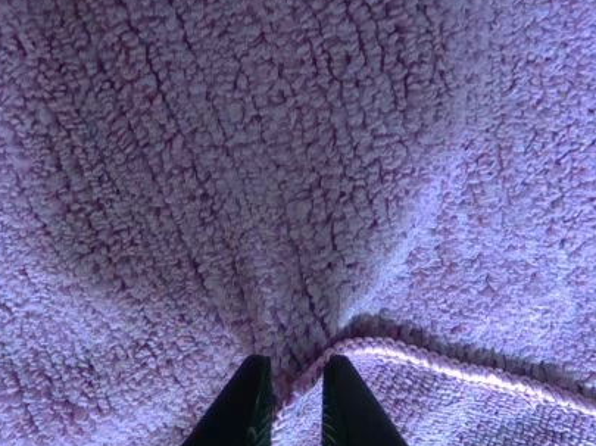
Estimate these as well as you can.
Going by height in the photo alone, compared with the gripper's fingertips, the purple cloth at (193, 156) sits higher.
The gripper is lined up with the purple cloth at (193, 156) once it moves 1.7 cm left and 4.2 cm up.
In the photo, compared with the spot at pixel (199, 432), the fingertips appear higher.
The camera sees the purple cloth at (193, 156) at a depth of 8.8 cm.
